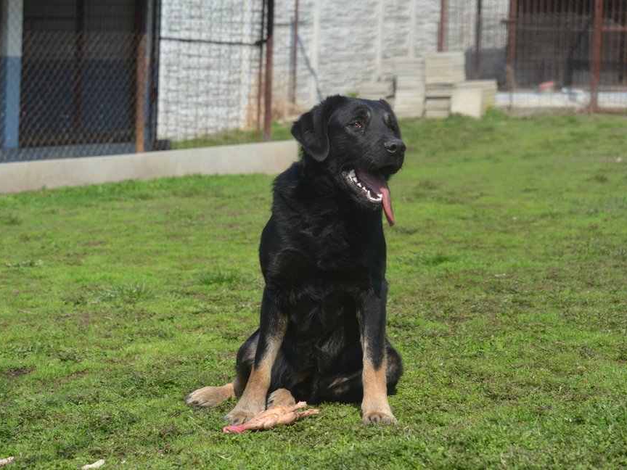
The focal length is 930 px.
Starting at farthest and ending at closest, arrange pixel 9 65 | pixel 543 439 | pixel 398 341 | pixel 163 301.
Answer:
pixel 9 65
pixel 163 301
pixel 398 341
pixel 543 439

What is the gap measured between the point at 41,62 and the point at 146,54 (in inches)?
78.5

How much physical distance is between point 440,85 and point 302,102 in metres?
3.67

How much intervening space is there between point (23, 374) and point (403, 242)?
16.6 ft

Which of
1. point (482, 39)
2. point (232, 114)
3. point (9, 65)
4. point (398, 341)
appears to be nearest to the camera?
point (398, 341)

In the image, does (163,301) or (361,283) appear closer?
(361,283)

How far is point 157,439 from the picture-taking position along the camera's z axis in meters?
4.39

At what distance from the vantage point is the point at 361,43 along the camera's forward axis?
26.0 metres

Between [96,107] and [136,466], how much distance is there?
13456 mm

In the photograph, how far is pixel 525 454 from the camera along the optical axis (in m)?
3.69

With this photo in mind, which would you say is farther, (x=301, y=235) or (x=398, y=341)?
(x=398, y=341)

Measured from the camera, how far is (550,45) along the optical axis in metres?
26.3

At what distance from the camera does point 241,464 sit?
3958 mm

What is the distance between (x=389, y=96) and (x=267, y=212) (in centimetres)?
1207

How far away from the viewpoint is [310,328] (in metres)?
4.74

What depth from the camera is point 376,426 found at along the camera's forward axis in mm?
4422

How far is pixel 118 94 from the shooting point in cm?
1690

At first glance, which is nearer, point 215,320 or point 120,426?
point 120,426

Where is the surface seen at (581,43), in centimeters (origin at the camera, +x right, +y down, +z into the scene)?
(761, -542, 2626)

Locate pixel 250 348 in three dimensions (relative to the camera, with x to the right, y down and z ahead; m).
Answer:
(-0.34, 0.60, 4.92)

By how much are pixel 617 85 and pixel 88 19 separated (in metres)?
15.6

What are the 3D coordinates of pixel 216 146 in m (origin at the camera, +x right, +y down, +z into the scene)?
(-1.65, -1.52, 15.89)

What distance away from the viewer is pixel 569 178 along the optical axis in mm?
13820
